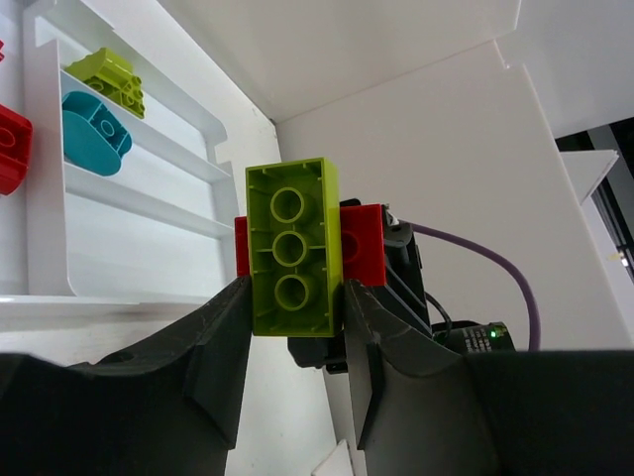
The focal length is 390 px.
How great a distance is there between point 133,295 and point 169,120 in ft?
0.787

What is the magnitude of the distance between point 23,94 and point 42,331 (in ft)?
0.598

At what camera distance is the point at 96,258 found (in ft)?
1.054

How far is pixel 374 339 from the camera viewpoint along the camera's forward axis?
0.085 m

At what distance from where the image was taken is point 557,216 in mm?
709

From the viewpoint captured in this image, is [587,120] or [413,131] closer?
[413,131]

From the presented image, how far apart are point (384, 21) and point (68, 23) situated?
51.5 cm

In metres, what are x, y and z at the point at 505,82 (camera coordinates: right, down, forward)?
(0.380, -0.327, 0.781)

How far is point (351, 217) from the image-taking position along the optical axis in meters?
0.160

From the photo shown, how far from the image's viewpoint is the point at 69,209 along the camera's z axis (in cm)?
30.8

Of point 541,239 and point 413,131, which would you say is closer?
point 541,239

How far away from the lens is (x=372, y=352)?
7.8cm

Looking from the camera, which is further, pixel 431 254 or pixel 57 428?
pixel 431 254

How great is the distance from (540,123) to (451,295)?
1.234 feet

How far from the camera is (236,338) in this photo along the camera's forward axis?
4.35 inches

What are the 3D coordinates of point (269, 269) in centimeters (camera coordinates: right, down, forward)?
(-1.9, 1.0, 15.1)

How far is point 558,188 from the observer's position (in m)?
0.717
